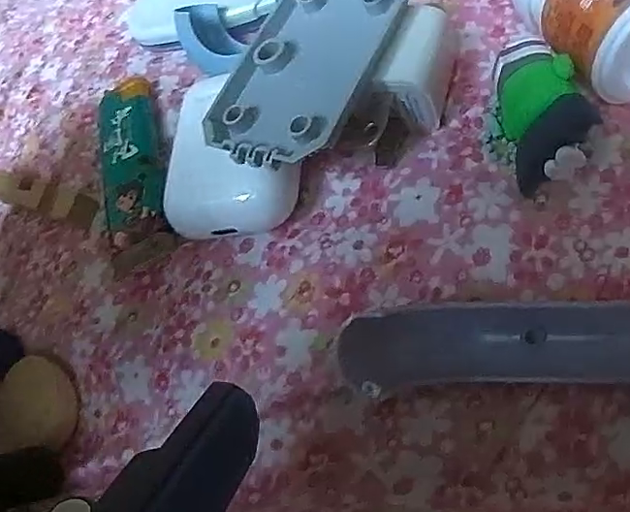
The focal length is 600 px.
The depth of the spot at [321, 73] is 0.161m.
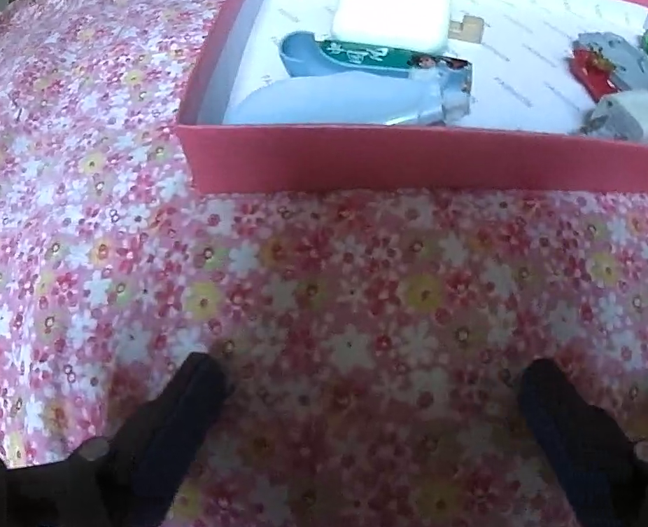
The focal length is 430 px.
The depth of the spot at [530, 241] is 0.134m.
